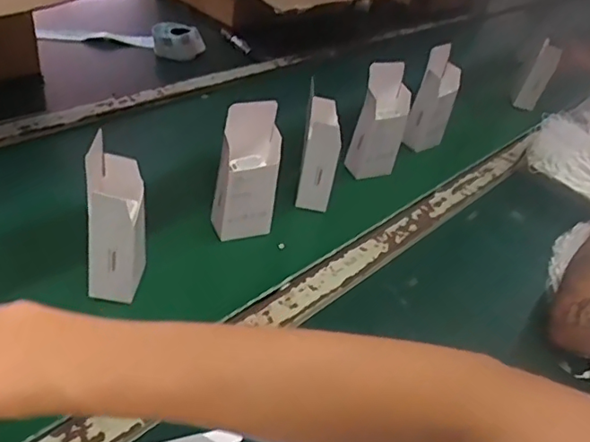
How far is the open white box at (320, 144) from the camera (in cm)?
71.8
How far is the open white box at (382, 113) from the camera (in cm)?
79.8
